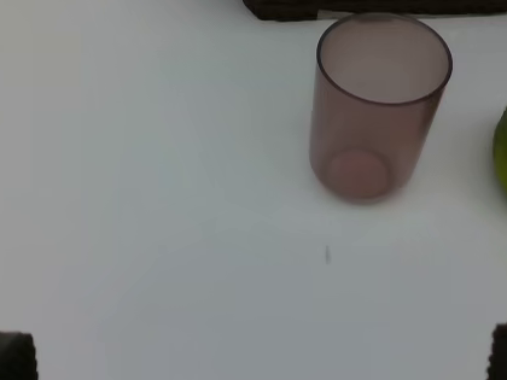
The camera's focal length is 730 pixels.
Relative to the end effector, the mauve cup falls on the right.
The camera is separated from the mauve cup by thirty-nine centimetres.
